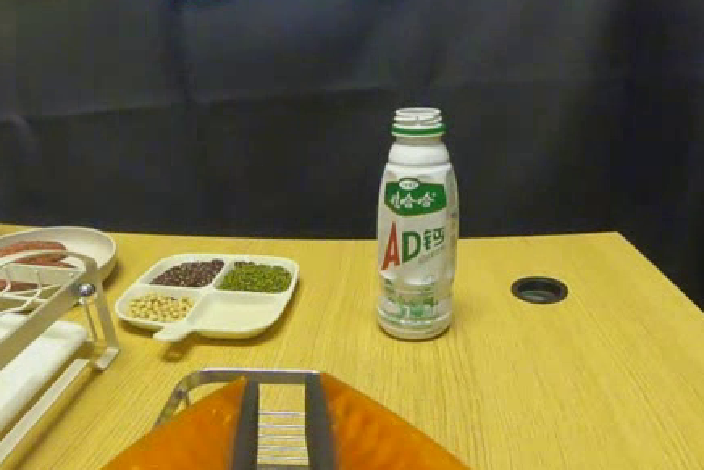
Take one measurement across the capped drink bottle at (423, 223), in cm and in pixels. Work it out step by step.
True size ~ 5.8 cm
Edges: (378, 223), (457, 223)
Size in the image = 457 - 378 = 79 px
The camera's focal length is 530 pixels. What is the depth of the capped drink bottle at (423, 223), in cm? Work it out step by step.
Depth = focal length * true size / size in the image = 530 * 5.8 / 79 = 38.9 cm
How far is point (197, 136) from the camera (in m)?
0.74
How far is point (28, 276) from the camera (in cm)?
36.1
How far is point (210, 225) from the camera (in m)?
0.77
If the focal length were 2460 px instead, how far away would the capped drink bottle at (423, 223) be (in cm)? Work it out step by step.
Depth = focal length * true size / size in the image = 2460 * 5.8 / 79 = 180.6 cm
